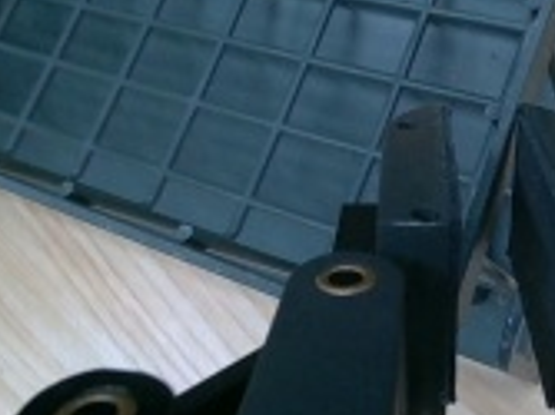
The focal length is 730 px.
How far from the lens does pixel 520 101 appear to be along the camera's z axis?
0.327 feet

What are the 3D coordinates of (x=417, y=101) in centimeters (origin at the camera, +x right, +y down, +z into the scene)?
(3.7, -2.8, 18.6)

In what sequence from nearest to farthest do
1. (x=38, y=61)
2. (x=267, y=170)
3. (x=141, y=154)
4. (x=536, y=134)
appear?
(x=536, y=134) < (x=267, y=170) < (x=141, y=154) < (x=38, y=61)

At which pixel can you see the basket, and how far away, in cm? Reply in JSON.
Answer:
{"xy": [184, 78], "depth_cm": 22.2}

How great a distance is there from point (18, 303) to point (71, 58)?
3.30 inches

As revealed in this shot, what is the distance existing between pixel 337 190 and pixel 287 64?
0.04 metres

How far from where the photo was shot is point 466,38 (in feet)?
0.60

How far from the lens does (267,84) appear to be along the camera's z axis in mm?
208

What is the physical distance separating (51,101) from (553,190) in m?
0.20

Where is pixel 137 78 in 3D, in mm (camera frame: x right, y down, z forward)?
(-41, -40, 230)

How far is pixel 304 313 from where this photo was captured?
0.07 metres

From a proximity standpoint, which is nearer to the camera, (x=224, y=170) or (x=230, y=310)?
(x=224, y=170)

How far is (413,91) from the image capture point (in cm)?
18.7

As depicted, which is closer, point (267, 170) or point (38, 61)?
point (267, 170)

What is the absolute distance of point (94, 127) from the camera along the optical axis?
22.9cm

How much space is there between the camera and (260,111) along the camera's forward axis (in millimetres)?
207

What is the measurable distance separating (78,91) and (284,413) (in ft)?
0.65

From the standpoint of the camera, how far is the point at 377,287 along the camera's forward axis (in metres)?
0.07
